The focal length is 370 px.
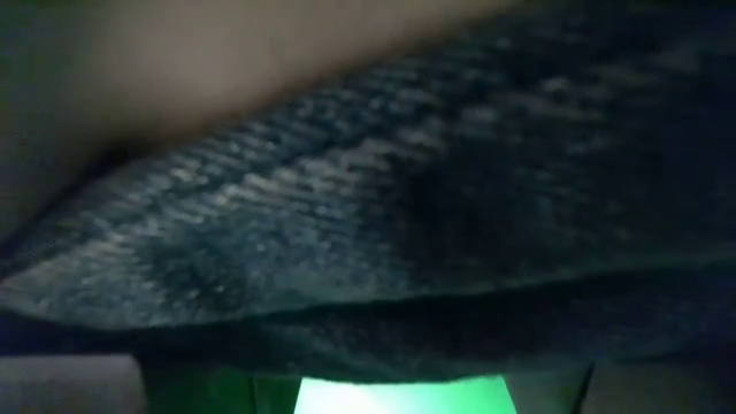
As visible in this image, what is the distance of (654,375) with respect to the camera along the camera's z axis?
0.05 m

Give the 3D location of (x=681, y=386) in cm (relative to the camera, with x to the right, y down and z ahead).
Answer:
(4.0, 2.3, 4.7)

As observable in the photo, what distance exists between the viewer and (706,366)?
45mm

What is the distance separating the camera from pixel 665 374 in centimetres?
5.0

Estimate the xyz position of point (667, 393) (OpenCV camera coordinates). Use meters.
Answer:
(0.040, 0.025, 0.049)

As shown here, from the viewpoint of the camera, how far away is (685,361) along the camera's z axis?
4.7 cm

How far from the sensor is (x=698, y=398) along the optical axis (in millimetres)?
45

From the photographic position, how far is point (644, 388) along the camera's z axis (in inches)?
2.08

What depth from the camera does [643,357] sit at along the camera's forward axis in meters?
0.05

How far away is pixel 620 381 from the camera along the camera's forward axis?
0.186ft

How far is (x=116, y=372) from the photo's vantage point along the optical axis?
0.03 metres
